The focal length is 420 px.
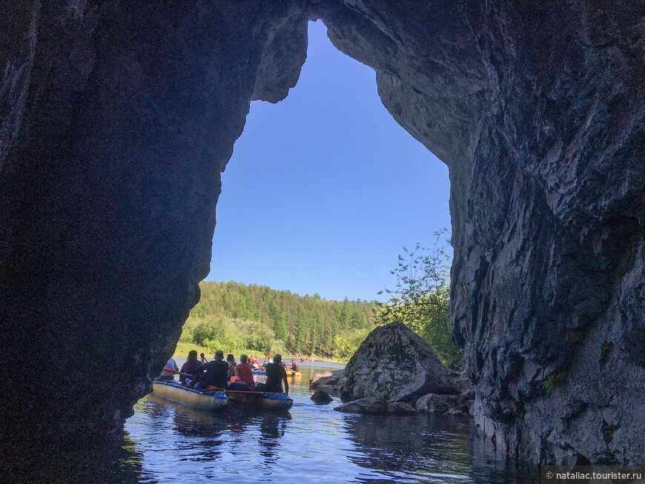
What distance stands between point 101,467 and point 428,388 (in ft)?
51.4

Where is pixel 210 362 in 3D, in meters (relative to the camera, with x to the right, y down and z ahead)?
(-4.07, 4.39, 15.21)

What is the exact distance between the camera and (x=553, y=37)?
273 inches

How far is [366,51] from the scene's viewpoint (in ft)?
46.5

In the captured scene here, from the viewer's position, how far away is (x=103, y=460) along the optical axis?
6527mm

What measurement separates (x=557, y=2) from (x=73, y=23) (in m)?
7.96

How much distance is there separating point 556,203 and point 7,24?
9.62 m

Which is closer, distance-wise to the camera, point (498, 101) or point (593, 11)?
point (593, 11)

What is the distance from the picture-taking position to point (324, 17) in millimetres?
13742

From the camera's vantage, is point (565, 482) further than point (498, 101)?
No

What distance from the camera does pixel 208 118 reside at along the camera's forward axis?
10094 millimetres

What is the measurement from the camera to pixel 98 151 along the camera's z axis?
7.52 meters

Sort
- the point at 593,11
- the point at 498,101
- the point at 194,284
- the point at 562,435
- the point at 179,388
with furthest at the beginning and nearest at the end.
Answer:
the point at 179,388 > the point at 194,284 > the point at 498,101 > the point at 562,435 > the point at 593,11

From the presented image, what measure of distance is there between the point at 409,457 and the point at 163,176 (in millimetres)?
7905

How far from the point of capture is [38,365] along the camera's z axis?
6738 millimetres

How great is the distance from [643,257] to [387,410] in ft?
42.0

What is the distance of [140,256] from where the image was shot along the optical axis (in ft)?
28.1

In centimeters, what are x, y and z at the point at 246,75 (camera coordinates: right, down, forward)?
(-206, -453, 1130)

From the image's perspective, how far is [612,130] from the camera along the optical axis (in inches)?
236

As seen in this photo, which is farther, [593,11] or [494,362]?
[494,362]

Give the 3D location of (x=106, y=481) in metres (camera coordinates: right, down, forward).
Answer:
(-2.82, 3.12, 5.43)

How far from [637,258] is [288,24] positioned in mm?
12381

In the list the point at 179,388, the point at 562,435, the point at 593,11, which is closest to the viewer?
the point at 593,11
